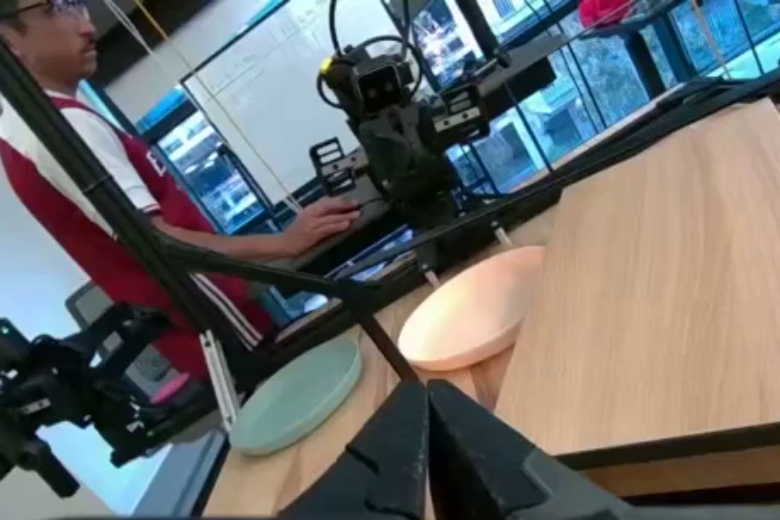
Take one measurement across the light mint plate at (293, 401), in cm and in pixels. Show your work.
Physical size ≈ 18.2 cm
Edge pixels: (235, 446), (359, 353)
Size in the image = √((359 - 235)² + (446 - 353)²) = 155 px
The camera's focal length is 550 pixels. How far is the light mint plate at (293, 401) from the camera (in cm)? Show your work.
Distance from the camera = focal length · physical size / size in the image = 550 · 18.2 / 155 = 64.6 cm
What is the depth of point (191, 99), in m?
3.503
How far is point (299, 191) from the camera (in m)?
3.585
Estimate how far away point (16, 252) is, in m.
2.666
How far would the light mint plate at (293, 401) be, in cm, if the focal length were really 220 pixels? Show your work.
Distance from the camera = focal length · physical size / size in the image = 220 · 18.2 / 155 = 25.8 cm
